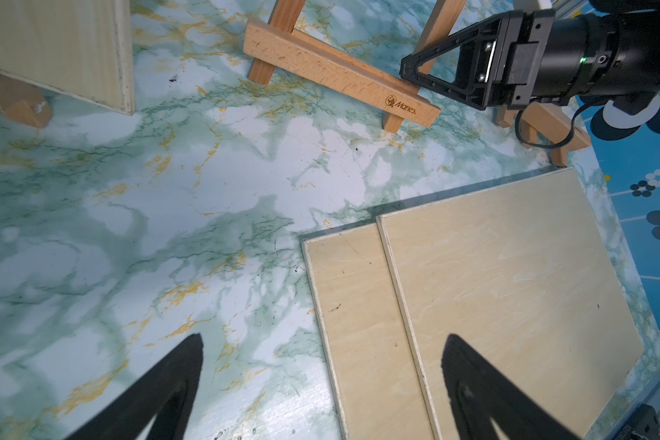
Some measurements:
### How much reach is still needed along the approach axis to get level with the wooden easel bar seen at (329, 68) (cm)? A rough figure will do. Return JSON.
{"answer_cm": 19}

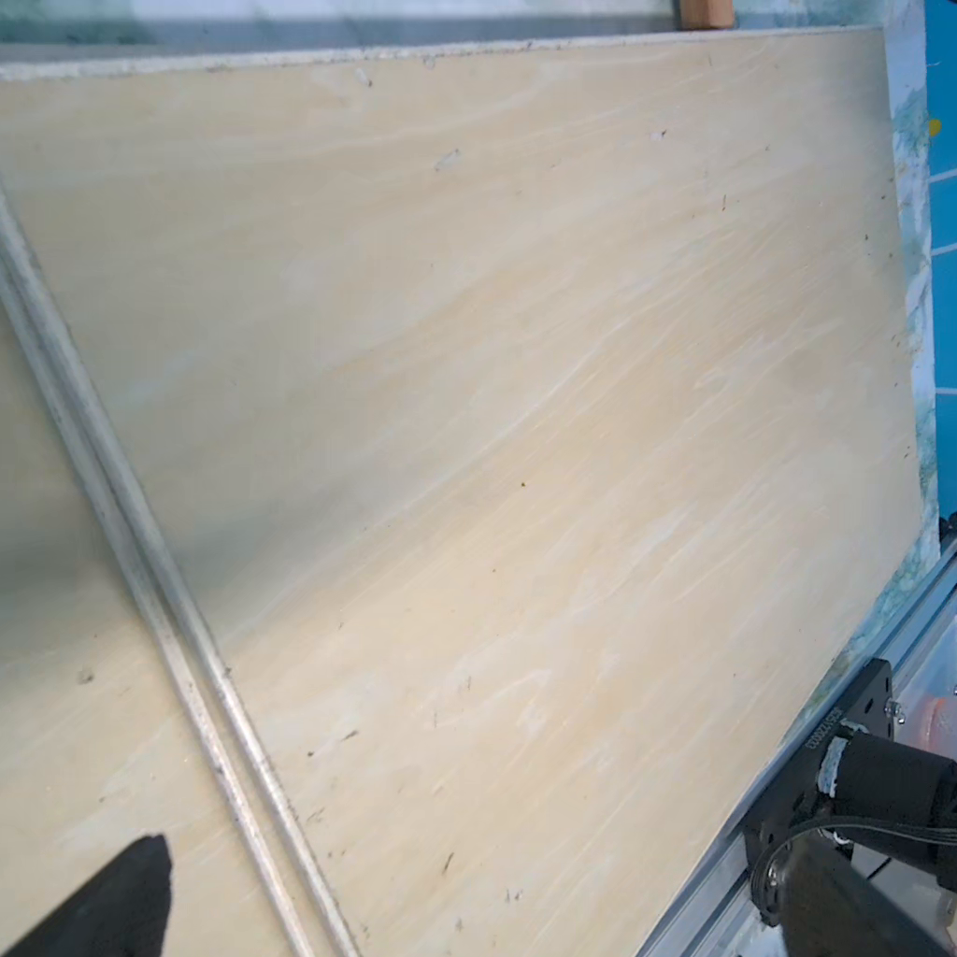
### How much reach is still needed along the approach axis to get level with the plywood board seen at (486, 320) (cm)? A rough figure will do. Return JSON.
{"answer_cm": 14}

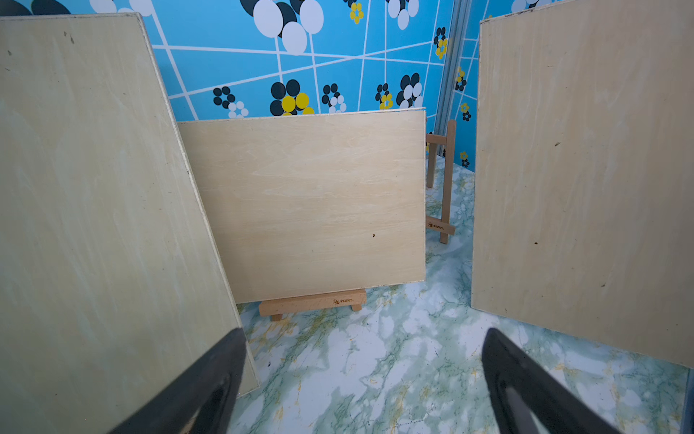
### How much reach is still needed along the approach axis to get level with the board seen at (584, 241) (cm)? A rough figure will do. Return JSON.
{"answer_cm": 21}

